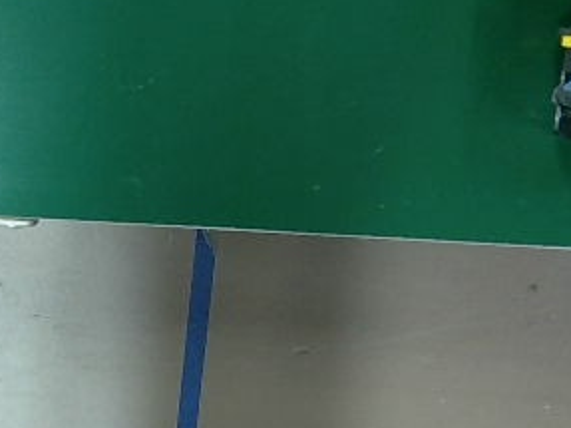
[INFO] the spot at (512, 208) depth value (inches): 15.2
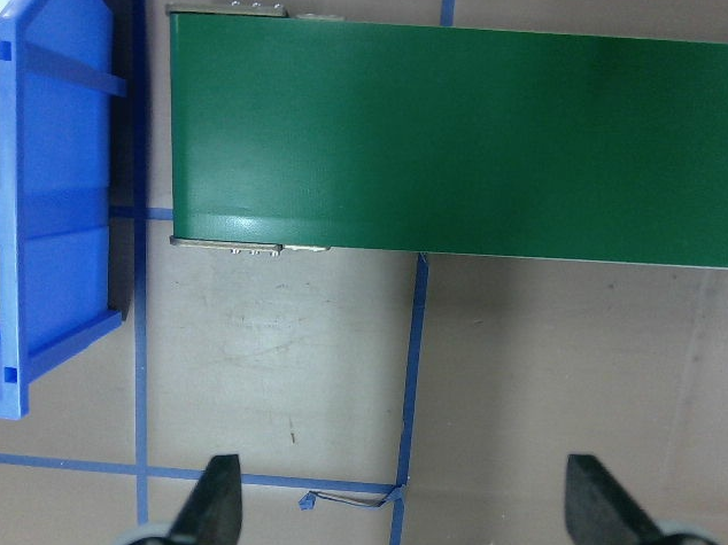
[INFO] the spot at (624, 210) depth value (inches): 14.6
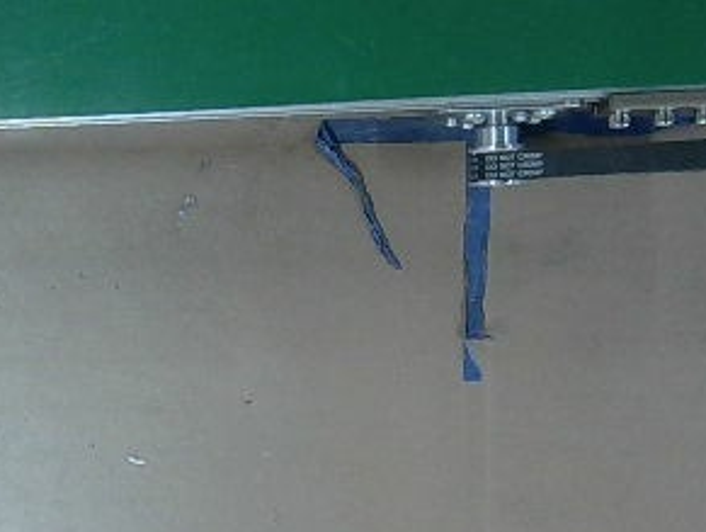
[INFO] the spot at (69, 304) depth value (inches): 18.1
